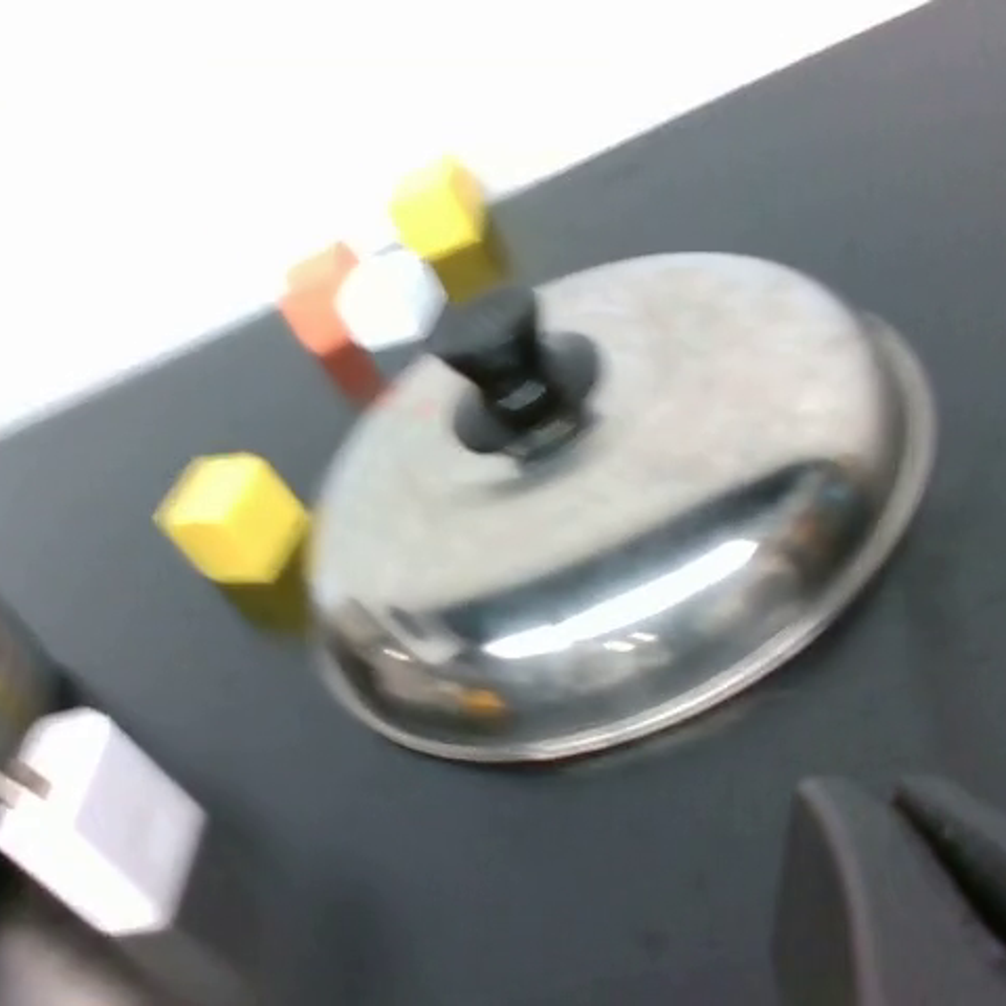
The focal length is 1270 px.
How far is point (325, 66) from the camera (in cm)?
62.8
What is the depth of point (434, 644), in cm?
38.3
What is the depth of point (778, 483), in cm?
35.9
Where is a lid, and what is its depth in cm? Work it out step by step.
Pixel: (648, 483)
Edges: (309, 571), (936, 434)
Apparent span = √((936 − 309)² + (571 − 434)²) = 642 px
True span ≈ 20.4 cm
Distance from the camera = focal length × true span ÷ apparent span = 1270 × 20.4 ÷ 642 = 40.4 cm
